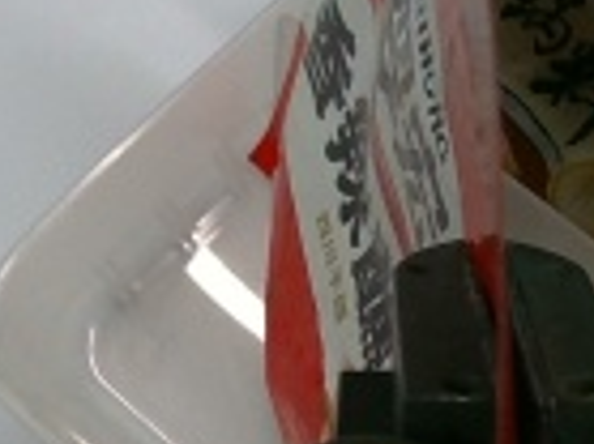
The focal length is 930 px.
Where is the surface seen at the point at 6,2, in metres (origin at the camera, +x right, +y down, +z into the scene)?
(-0.098, -0.075, 0.334)

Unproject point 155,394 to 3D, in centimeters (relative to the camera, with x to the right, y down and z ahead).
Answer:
(-4.1, 5.2, 28.0)

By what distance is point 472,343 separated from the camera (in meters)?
0.086

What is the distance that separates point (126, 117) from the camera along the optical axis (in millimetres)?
316

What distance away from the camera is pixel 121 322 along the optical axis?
0.948 feet

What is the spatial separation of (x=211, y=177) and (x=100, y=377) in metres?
0.073

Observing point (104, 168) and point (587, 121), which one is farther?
point (104, 168)

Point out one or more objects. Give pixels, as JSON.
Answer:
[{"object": "clear plastic tray", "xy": [113, 369]}]

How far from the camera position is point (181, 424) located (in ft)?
0.908

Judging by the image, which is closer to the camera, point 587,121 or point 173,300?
point 587,121

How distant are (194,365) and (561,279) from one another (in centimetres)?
19.6

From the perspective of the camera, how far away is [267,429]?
27.6 centimetres

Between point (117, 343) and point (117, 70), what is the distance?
0.312 feet

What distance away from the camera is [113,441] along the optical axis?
0.903 feet

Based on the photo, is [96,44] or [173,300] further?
[96,44]

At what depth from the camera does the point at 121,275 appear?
0.295m

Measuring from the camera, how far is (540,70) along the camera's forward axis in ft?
0.775
